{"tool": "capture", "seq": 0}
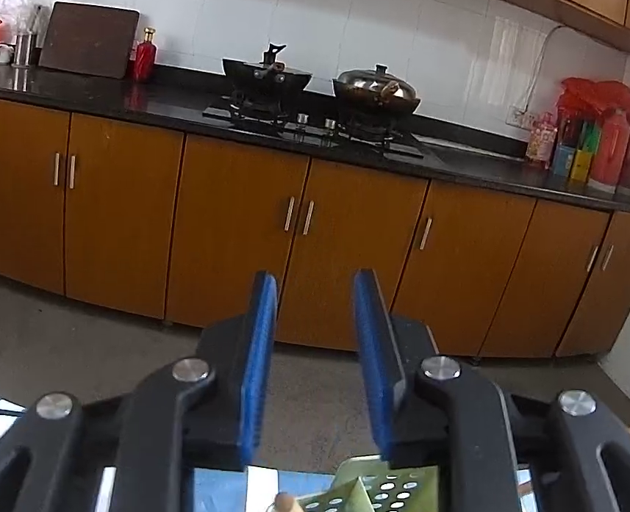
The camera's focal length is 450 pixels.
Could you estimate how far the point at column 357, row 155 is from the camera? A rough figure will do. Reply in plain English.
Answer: I'd say 1.3 metres.
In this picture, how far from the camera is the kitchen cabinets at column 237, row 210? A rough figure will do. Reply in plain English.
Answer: I'd say 1.4 metres.
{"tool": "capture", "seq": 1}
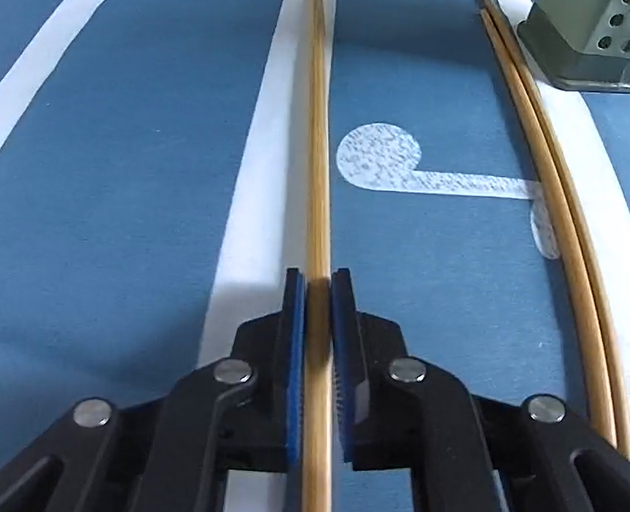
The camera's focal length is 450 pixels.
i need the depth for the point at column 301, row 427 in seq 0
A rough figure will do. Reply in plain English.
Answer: Depth: 1.3 metres.
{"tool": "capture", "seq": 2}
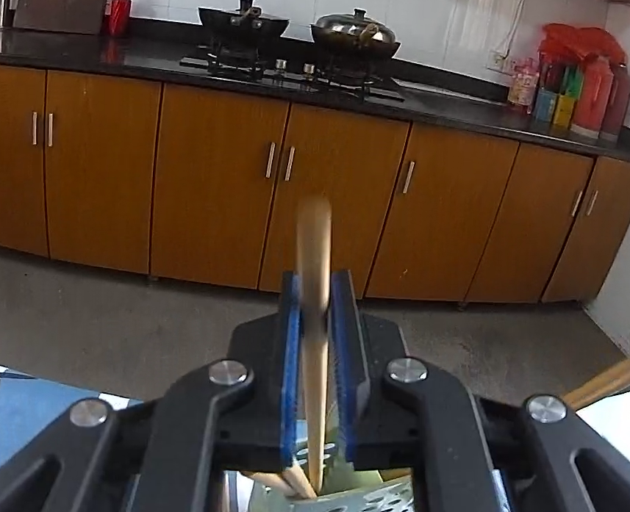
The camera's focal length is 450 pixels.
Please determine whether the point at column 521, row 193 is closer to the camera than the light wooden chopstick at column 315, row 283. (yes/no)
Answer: no
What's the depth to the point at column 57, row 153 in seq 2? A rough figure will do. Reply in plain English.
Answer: Depth: 1.2 metres.
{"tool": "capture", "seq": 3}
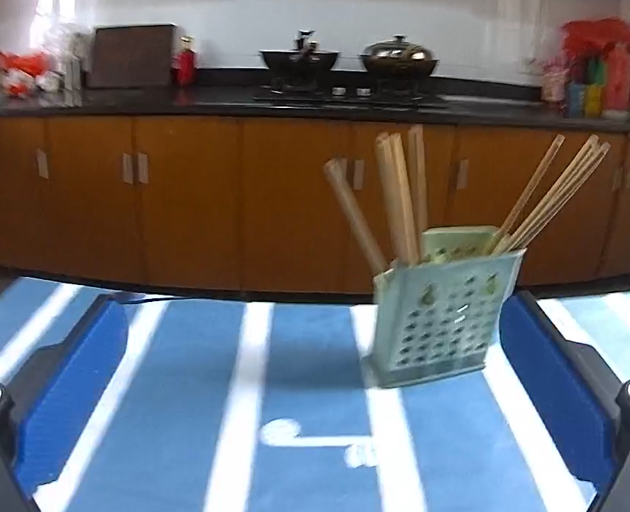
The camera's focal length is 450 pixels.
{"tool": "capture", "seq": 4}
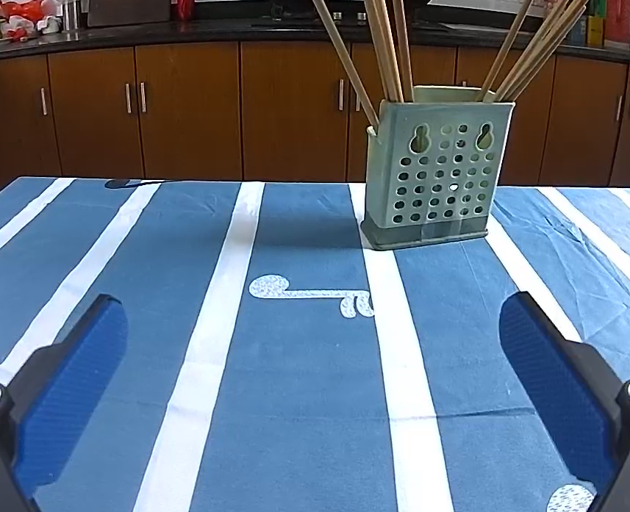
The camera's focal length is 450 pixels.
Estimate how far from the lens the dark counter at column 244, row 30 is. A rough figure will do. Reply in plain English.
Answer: Looks like 1.4 metres.
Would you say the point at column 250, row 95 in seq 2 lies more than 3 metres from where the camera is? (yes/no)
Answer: no
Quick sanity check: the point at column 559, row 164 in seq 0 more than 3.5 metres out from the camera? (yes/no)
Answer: no
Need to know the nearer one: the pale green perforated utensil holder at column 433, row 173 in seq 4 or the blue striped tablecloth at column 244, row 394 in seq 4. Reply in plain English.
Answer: The blue striped tablecloth is in front.
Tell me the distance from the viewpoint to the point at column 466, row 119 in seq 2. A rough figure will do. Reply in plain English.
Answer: 1.4 metres.
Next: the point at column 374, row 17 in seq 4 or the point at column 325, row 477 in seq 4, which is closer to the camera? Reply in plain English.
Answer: The point at column 325, row 477 in seq 4 is nearer the lens.
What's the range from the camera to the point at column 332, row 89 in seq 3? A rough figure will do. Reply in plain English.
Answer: Depth: 1.7 metres.
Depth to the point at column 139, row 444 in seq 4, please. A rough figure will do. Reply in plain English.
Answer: It's 0.2 metres away.
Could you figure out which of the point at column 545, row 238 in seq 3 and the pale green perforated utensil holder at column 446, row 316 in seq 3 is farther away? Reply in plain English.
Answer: Farther: the point at column 545, row 238 in seq 3
